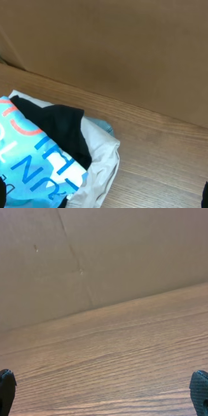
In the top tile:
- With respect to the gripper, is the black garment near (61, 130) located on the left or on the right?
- Left
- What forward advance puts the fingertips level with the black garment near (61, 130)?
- Approx. 26 centimeters
